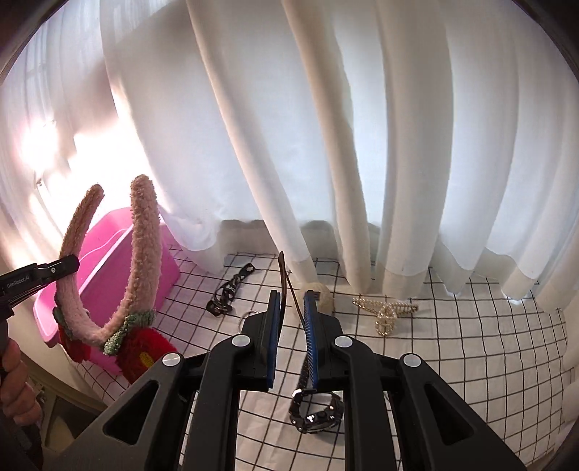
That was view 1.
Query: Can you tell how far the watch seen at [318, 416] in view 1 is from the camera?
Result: I'd estimate 192 millimetres.
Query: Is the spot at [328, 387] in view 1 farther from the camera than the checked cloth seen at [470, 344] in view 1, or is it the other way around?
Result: The farther one is the checked cloth seen at [470, 344] in view 1.
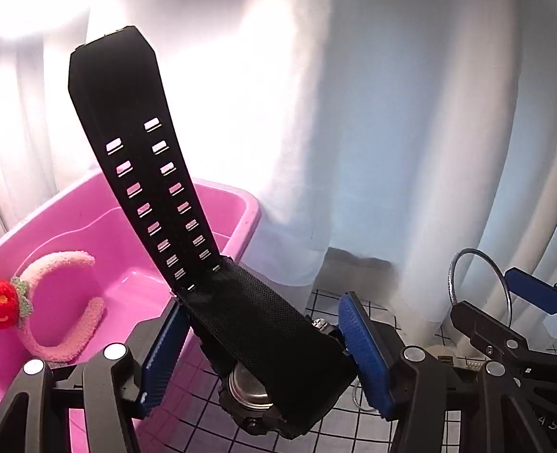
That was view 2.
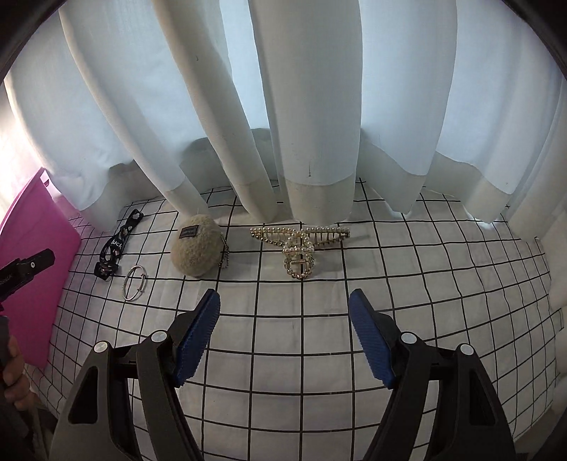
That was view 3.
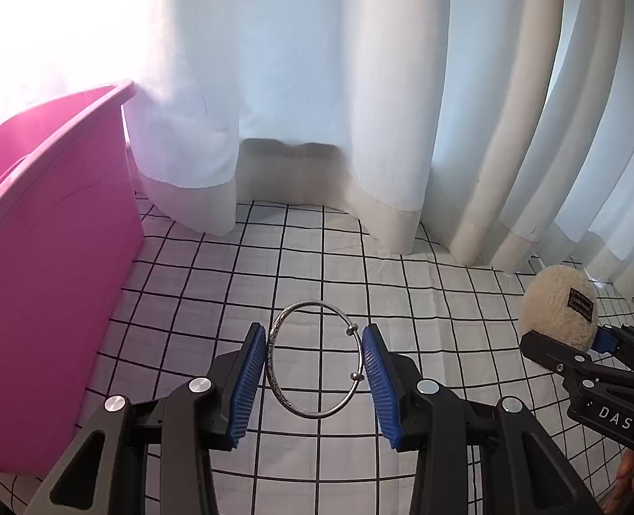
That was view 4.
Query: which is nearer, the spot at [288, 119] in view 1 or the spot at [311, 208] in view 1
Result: Pretty sure it's the spot at [288, 119] in view 1.
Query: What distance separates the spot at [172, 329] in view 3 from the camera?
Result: It's about 76 millimetres away.
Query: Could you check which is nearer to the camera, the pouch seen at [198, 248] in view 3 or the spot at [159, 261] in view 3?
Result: I'd say the pouch seen at [198, 248] in view 3.
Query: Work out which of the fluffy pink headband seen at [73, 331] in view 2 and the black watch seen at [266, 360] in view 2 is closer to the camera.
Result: The black watch.
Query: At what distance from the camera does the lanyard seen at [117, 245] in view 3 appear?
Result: The camera is 266 millimetres from the lanyard seen at [117, 245] in view 3.
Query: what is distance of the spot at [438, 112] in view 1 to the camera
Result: I'd estimate 156 millimetres.
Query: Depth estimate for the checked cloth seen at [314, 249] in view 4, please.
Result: Close to 332 millimetres.
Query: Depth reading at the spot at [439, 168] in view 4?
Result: Maybe 323 millimetres.
